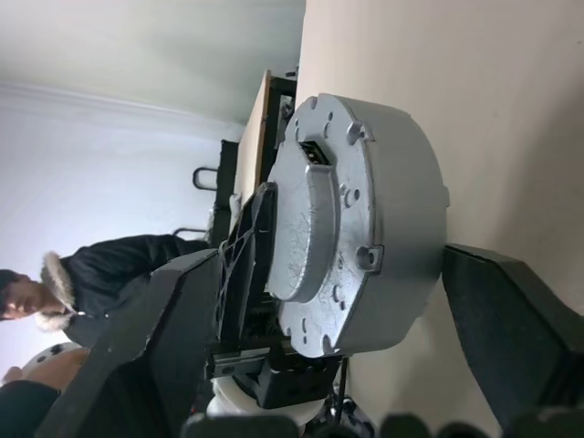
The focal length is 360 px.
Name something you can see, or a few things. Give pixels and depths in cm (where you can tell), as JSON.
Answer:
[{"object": "housing", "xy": [366, 229], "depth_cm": 8.5}, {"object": "dark jacket", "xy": [91, 274]}]

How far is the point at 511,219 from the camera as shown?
0.161m

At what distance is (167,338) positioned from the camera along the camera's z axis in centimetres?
6.6

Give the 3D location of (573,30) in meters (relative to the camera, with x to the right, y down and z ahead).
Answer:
(0.114, -0.077, 0.142)

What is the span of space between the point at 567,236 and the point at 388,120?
0.308 ft

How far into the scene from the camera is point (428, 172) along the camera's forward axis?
0.094m

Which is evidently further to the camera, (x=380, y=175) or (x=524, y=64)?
(x=524, y=64)

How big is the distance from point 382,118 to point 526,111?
0.101 m

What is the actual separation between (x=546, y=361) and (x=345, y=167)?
59 millimetres

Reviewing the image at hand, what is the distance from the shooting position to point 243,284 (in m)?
0.146

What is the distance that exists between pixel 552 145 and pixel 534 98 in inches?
1.00

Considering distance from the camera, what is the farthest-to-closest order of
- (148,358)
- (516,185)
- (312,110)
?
(516,185), (312,110), (148,358)

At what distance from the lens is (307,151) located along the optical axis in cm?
10.8

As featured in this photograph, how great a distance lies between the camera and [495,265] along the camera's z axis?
0.076 meters

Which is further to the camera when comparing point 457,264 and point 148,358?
point 457,264

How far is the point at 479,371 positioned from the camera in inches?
3.13

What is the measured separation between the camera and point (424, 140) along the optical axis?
0.335 feet

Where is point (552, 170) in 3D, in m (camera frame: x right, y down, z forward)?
(0.108, -0.021, 0.144)
